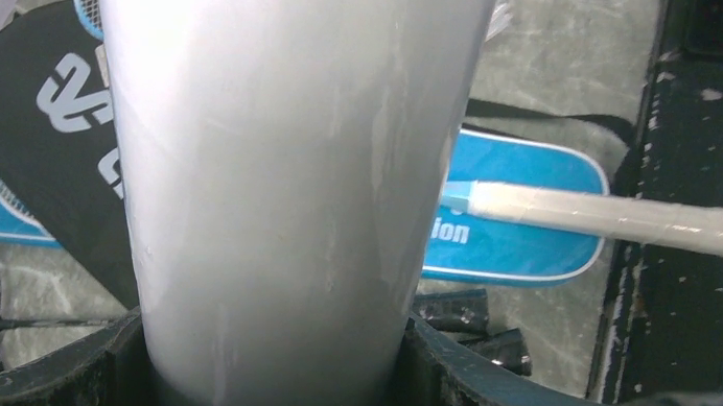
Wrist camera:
Sideways bump of the white tube at (669, 224) with the gripper: trailing edge is right or left, camera view?

left

Does the part of the blue cover at (485, 251) lie within pixel columns width / 2 to width?

yes

Suppose a check flags an error unless the white tube at (669, 224) sits left of the gripper from the camera's view. Would the check pass?

no

